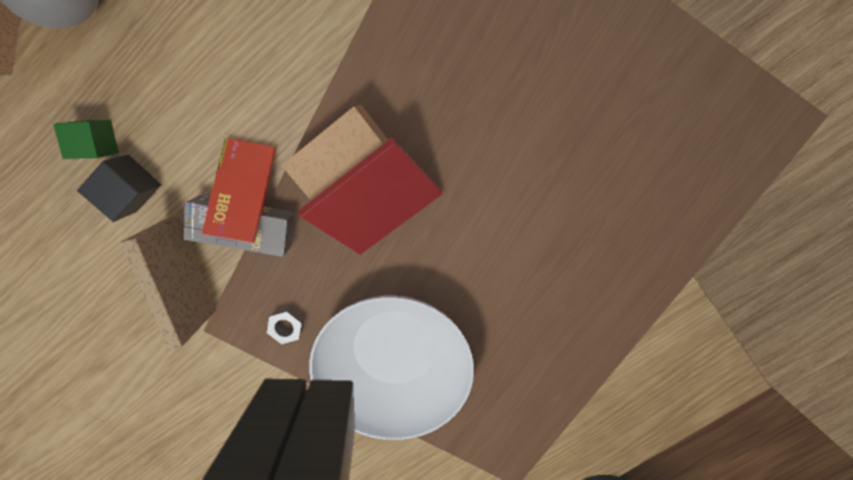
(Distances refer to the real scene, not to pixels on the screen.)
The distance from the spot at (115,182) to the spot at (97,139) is 4.2 cm.
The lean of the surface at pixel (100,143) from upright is 1°.
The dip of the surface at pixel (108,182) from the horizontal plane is 0°.
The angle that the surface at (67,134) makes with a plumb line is 90°.
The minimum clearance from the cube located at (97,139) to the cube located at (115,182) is 0.7 cm.
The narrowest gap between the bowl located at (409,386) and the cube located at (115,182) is 20.3 cm.
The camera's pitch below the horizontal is 72°.
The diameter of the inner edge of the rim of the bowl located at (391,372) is 15.7 cm.
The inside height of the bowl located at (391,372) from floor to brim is 4.5 cm.
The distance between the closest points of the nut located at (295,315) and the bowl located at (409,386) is 2.9 cm.
